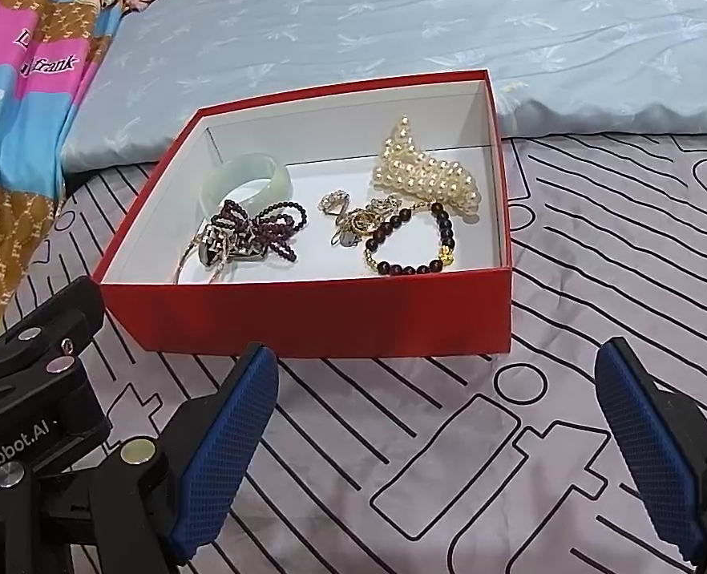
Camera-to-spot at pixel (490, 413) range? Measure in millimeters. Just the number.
226
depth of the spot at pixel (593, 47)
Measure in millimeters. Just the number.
355
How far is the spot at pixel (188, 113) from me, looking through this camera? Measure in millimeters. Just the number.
420
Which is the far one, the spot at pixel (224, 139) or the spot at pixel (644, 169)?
spot at pixel (224, 139)
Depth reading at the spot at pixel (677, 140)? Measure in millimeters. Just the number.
306
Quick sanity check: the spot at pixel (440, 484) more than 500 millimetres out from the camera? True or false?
false
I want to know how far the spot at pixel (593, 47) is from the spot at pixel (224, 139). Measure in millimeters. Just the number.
325
